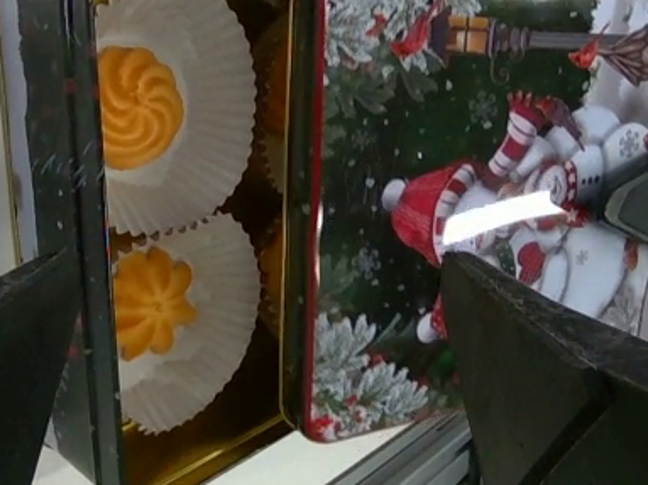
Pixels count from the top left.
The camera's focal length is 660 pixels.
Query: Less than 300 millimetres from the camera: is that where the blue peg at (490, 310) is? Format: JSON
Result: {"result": null}
Query: Estimate how far from the lens the dark tin at (56, 130) is. Answer in millimeters. Roughly is fine. Format: JSON
Result: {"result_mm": 177}
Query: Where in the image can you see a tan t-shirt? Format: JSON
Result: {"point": null}
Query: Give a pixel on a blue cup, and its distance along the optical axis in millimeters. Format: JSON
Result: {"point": null, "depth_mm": null}
